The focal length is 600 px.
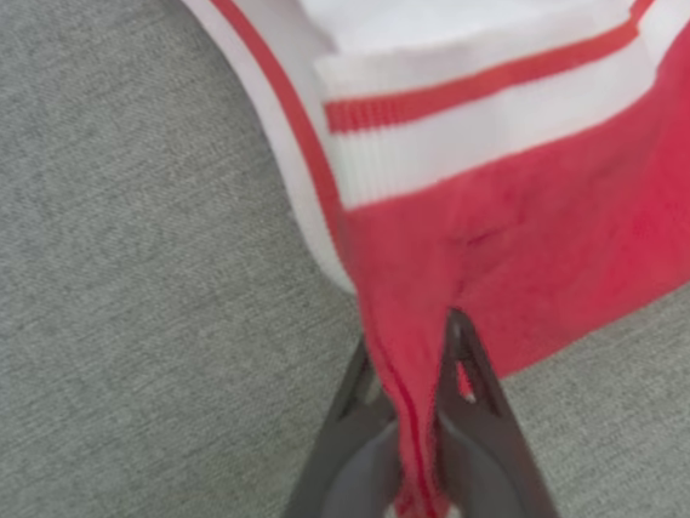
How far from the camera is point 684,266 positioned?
138 mm

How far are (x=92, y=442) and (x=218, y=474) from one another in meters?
0.030

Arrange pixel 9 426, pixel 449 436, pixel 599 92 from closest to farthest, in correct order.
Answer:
pixel 449 436 → pixel 599 92 → pixel 9 426

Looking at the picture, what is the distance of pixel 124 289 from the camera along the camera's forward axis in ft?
0.462

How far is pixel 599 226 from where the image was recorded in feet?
0.423

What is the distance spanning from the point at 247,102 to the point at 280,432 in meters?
0.078

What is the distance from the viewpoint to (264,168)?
0.470 feet

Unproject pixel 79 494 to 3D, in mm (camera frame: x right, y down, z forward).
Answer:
(-61, 54, 138)

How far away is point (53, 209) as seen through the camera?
143mm

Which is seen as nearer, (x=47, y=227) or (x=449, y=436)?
(x=449, y=436)

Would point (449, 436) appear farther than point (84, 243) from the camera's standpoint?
No

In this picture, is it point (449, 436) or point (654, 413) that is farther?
point (654, 413)

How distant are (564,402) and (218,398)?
84 mm

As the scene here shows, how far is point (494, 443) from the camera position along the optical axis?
73mm

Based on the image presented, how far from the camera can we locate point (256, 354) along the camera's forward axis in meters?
0.140

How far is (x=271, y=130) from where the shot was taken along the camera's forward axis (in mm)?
140

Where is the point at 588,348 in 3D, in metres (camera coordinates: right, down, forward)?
(0.061, 0.022, 0.141)

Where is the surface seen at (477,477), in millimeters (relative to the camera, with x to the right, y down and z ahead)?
(16, 27, 70)

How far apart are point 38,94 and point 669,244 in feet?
0.505

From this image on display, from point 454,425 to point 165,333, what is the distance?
0.084 meters

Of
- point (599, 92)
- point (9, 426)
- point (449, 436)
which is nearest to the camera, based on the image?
point (449, 436)

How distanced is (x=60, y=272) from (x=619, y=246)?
13.0 cm

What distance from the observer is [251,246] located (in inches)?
5.57
